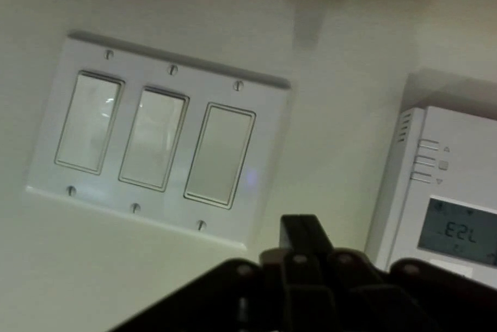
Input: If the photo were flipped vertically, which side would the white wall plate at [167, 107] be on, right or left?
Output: Left.
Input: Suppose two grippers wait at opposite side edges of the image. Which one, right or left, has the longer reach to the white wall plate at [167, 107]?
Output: Right.
